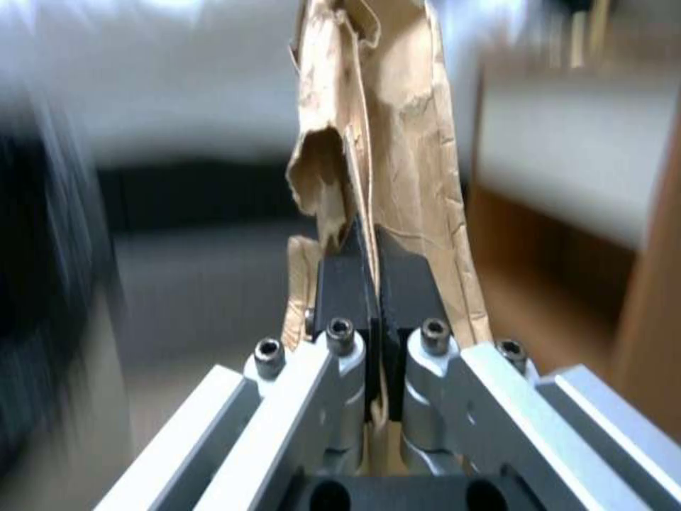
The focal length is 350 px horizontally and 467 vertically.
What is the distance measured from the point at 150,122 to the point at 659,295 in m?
0.70

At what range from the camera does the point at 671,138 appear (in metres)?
0.38

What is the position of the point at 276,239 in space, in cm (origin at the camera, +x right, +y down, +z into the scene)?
(-11.8, -2.7, 63.6)

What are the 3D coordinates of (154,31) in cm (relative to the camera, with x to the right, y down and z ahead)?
(-25.6, -23.6, 47.2)

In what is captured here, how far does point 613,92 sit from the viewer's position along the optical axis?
43.7cm

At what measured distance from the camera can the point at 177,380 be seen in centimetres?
62.1

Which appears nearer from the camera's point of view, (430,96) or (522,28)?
(430,96)

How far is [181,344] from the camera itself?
61.1 cm

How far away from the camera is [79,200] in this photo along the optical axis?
51.1cm

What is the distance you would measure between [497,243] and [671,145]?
0.40 meters

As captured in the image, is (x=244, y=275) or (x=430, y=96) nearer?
(x=430, y=96)

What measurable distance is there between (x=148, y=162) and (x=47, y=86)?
0.439ft

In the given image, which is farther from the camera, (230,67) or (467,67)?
(467,67)

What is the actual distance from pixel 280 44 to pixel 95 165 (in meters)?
0.31

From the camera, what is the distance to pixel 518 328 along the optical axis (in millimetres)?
631

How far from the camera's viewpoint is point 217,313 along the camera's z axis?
24.52 inches

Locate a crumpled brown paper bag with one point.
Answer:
[390,128]

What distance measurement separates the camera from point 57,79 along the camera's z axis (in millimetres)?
452
